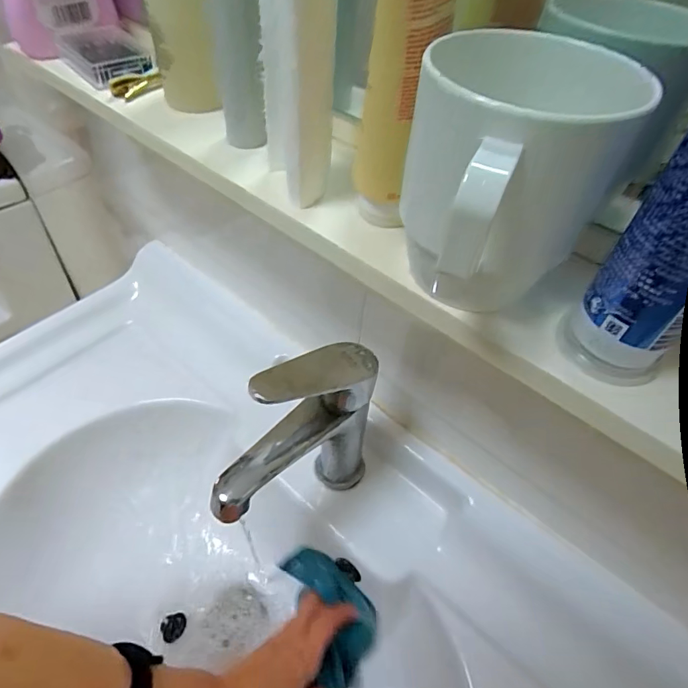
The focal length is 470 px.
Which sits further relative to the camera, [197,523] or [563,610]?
[197,523]

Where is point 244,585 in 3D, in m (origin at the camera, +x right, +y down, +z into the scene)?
(-0.118, 0.287, 0.554)

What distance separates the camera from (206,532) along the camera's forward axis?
57.5 centimetres

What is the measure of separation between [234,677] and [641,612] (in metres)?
0.34

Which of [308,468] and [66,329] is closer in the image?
[308,468]

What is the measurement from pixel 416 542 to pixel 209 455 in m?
0.27

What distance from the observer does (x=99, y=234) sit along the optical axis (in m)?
1.17

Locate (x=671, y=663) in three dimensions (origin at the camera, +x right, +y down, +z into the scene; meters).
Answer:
(0.263, 0.256, 0.378)

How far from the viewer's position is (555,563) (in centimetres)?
42.9

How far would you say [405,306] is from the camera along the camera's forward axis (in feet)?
0.79

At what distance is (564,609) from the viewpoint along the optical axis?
41.9 centimetres

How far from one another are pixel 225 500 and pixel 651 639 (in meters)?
0.37

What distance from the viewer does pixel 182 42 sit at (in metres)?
0.30

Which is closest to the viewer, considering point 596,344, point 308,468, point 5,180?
point 596,344

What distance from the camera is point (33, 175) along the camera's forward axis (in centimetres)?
104.6

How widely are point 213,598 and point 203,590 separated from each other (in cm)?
1.5

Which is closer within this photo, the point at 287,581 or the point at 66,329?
the point at 287,581

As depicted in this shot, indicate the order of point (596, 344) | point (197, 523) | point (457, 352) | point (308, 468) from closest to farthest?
point (596, 344) → point (457, 352) → point (308, 468) → point (197, 523)

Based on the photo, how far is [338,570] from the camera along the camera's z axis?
0.48 m

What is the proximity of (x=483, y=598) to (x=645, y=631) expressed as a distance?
0.13 m

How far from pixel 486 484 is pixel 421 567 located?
10.6cm

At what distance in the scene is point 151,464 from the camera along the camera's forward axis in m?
0.58

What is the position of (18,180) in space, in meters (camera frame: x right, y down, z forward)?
(-0.726, -0.364, 1.032)
